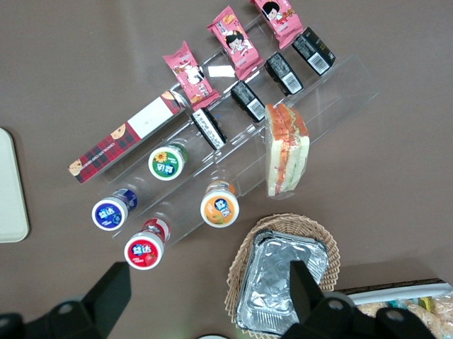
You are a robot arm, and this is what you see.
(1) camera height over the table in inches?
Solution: Around 23.7 inches.
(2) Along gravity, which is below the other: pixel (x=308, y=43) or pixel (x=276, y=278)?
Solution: Pixel (x=276, y=278).
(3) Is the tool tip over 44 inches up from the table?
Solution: No.
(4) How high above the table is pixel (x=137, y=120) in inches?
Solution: Around 4.4 inches.
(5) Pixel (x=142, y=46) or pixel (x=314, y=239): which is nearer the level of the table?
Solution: Pixel (x=142, y=46).
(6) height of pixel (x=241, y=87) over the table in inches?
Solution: Around 5.6 inches.
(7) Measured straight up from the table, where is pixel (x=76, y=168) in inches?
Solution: Around 4.4 inches.
